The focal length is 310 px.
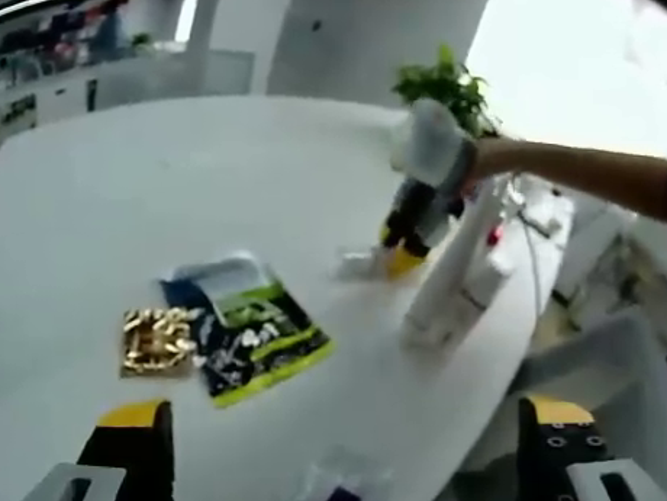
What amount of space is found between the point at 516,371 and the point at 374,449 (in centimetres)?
21.5

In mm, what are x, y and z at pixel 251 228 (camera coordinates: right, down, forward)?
(-104, -28, 383)

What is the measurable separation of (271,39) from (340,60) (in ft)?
2.256

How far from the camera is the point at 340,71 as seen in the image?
265.4cm

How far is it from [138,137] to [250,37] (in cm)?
228.3

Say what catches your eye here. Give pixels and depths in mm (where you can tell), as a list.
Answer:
- white glove (429, 147): 258 mm
- worktop (60, 234)

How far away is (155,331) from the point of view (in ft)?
0.750

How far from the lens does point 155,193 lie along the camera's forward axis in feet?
1.300

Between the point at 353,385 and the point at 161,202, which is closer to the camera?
the point at 353,385

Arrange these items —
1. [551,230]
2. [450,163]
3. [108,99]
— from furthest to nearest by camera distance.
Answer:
[108,99]
[551,230]
[450,163]

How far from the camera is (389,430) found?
216mm

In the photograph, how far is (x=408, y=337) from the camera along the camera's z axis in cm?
29.0

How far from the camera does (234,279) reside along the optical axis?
30.3 centimetres

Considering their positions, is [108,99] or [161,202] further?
[108,99]

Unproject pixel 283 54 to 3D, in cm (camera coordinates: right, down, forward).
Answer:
(-53.6, -212.1, 281.4)

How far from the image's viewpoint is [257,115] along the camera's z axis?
0.841 metres

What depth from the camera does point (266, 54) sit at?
7.885ft

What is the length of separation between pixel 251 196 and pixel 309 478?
0.378 metres
